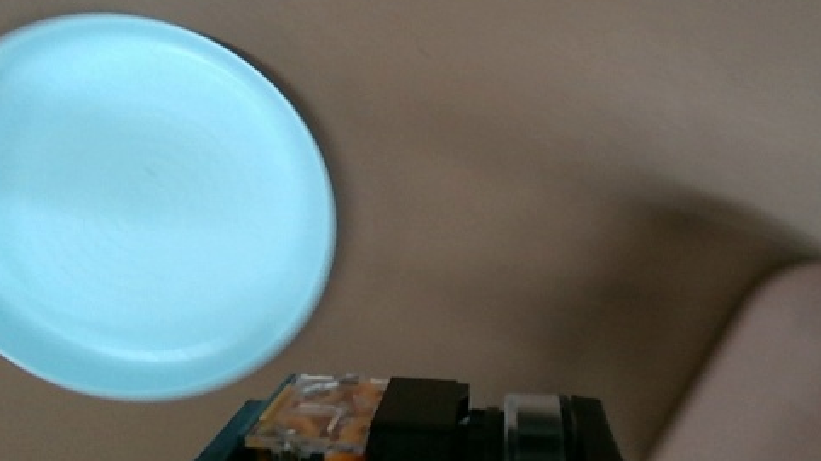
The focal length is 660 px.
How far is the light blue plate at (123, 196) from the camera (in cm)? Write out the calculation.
Physical size: about 18.6 cm
Edges: (123, 16), (123, 398)
Size in the image = 398 - 16 = 382 px
Distance from the camera = focal length * physical size / size in the image = 660 * 18.6 / 382 = 32.1 cm
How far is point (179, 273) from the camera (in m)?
0.331
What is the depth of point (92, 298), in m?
0.328
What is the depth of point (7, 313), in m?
0.320
